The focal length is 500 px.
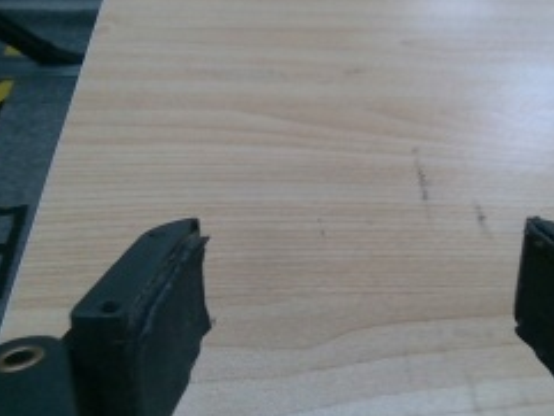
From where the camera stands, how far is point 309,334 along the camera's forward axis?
6.33 inches

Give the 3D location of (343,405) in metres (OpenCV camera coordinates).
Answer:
(0.020, 0.059, 0.146)

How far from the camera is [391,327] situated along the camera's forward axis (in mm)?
163

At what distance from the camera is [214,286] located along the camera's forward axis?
0.564 ft

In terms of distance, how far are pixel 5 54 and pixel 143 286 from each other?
1.355 metres

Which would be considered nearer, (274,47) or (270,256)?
(270,256)

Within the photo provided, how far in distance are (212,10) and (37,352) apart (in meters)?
0.247

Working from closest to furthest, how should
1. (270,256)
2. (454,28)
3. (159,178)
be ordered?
(270,256), (159,178), (454,28)

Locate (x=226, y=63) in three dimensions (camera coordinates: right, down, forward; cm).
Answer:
(-2.5, -7.2, 25.0)

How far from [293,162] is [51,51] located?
1.133 metres

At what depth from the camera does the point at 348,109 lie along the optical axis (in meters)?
0.231

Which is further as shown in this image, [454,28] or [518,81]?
[454,28]

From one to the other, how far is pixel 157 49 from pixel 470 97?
0.157 meters

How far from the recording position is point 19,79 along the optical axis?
45.74 inches

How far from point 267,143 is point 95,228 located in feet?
0.255

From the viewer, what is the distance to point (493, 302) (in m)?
0.169

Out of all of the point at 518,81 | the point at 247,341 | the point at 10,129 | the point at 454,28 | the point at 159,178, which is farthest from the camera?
the point at 10,129

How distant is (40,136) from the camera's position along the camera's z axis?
3.442 feet

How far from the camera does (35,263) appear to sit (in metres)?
0.174

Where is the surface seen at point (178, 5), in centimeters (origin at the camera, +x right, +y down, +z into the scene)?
(-5.4, -11.2, 28.0)

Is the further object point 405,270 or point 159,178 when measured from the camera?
point 159,178

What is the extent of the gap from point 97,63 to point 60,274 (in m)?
0.119

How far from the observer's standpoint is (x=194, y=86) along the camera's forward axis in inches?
9.34
